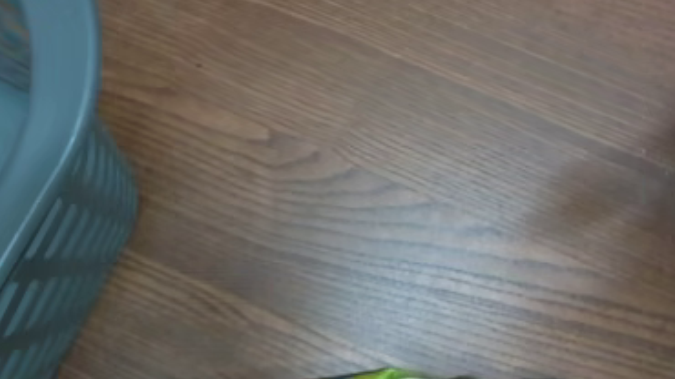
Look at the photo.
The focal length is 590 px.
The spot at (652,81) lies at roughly 0.48 metres from the camera.
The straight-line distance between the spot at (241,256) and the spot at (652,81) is 0.34 metres.
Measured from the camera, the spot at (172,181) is 0.43 metres away.
